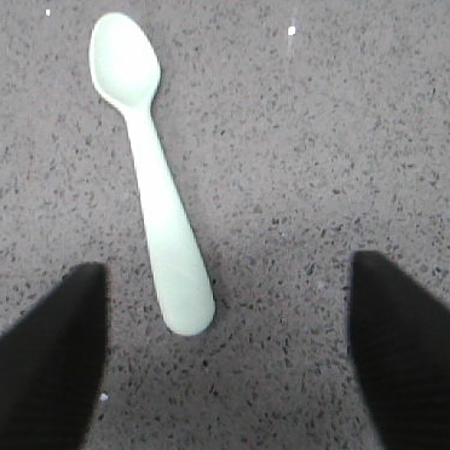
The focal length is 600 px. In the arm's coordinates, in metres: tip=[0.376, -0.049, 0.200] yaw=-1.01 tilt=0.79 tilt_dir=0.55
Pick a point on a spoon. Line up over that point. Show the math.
Spoon: at (125, 68)
Going straight down, the gripper lands at: (215, 352)
Error right in the picture: about -0.046 m
Error up in the picture: about 0.133 m
Picture right, in the arm's axes = (cos(yaw), sin(yaw)) = (cos(-1.01), sin(-1.01)) = (0.532, -0.847)
Picture up, in the arm's axes = (-sin(yaw), cos(yaw)) = (0.847, 0.532)
Move = error right * picture right + error up * picture up = -0.046 * (0.532, -0.847) + 0.133 * (0.847, 0.532) = (0.088, 0.110) m
Target = tip + move = (0.376, -0.049) + (0.088, 0.110) = (0.464, 0.061) m
Length of the move = sqrt(0.088^2 + 0.110^2) = 0.141 m
Lined up to begin with (within 0.02 m)? 0.141 >= 0.02, so no
